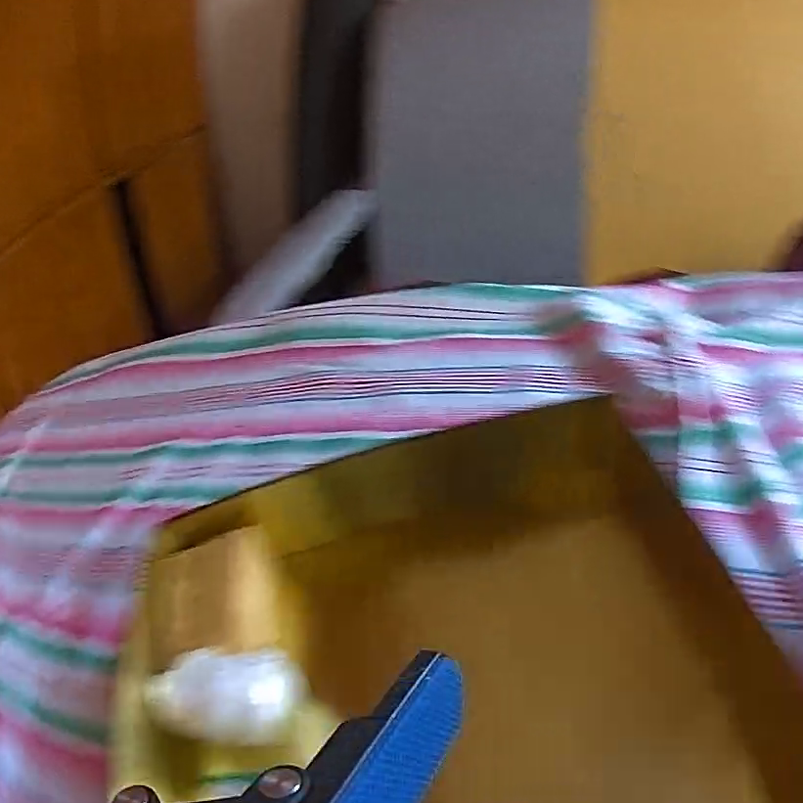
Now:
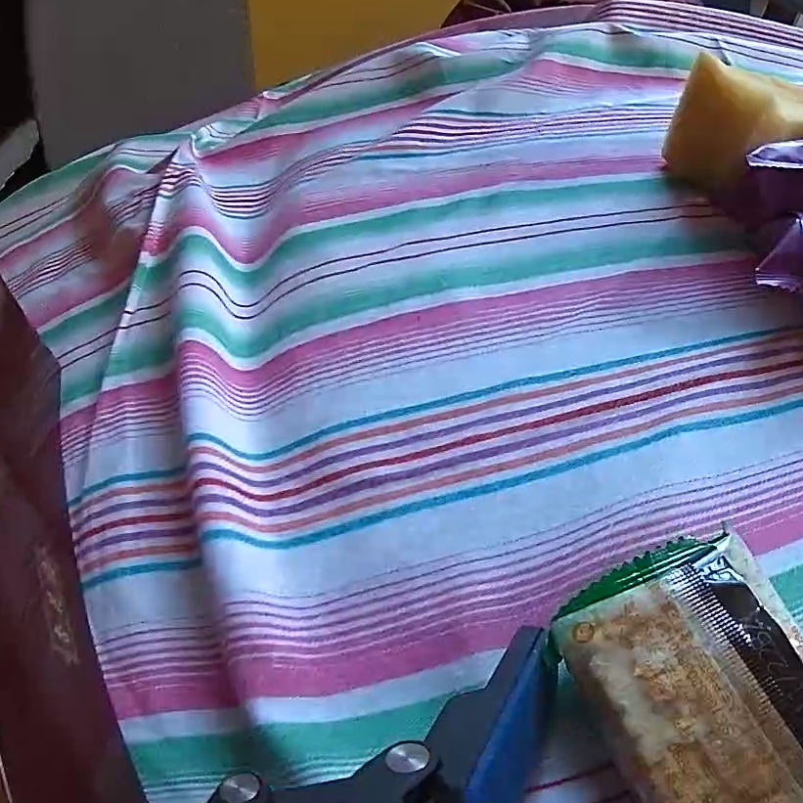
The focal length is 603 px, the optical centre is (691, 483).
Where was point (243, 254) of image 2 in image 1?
[767, 443]
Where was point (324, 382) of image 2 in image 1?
out of view
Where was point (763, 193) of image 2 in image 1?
out of view
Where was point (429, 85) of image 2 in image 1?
out of view
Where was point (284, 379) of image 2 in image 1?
out of view
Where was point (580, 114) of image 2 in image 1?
out of view
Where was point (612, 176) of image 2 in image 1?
out of view
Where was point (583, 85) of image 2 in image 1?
out of view
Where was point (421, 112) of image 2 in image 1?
out of view
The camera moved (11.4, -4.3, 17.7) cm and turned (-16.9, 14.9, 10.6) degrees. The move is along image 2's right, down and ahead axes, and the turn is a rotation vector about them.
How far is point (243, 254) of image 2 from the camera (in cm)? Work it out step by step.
In image 1: (767, 443)
Lens distortion: too large to triangulate
Depth ≈ 18.1 cm
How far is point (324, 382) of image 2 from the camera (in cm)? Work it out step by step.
In image 1: out of view, so can't triangulate
Depth ≈ 15.1 cm
